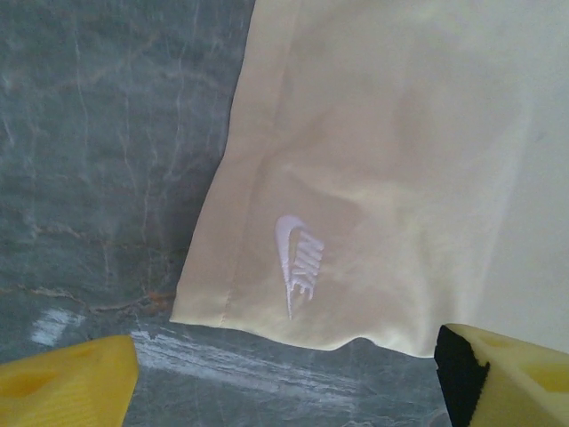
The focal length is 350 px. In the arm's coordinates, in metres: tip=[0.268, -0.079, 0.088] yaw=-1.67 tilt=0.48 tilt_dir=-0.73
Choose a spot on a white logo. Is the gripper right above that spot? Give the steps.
White logo: at (298, 262)
Where the gripper would land: (247, 288)
Error right in the picture ≈ 0.025 m
Error up in the picture ≈ 0.008 m
Picture right, in the arm's axes = (cos(yaw), sin(yaw)) = (cos(-1.67), sin(-1.67)) = (-0.099, -0.995)
Picture up, in the arm's axes = (-sin(yaw), cos(yaw)) = (0.995, -0.099)
Move = error right × picture right + error up × picture up = 0.025 × (-0.099, -0.995) + 0.008 × (0.995, -0.099) = (0.005, -0.026) m
Goal = tip + move = (0.268, -0.079) + (0.005, -0.026) = (0.273, -0.105) m
Distance to move = √(0.005² + (-0.026)²) = 0.026 m
Lined up (within 0.02 m)? 0.026 ≥ 0.02, so no
